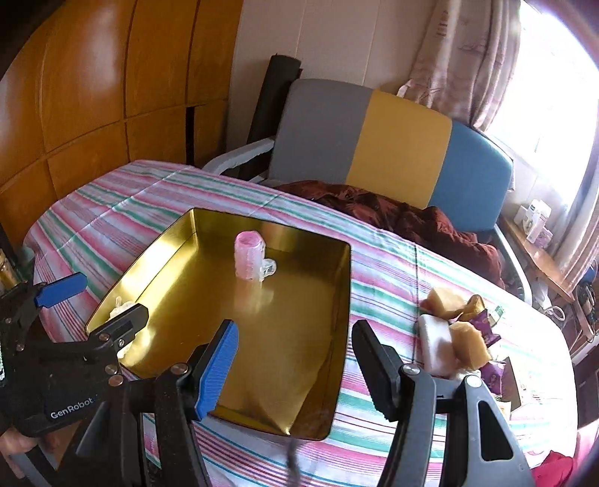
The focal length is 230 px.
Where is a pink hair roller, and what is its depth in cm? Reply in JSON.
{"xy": [247, 258], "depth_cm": 30.8}
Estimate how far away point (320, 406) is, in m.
0.217
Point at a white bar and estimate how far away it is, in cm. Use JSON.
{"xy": [436, 343], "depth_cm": 27.6}
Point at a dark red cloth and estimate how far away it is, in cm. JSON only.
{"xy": [419, 221], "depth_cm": 74.0}
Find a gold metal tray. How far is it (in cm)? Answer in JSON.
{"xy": [346, 284], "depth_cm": 30.2}
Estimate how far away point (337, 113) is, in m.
0.855
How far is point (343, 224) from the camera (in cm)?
49.2
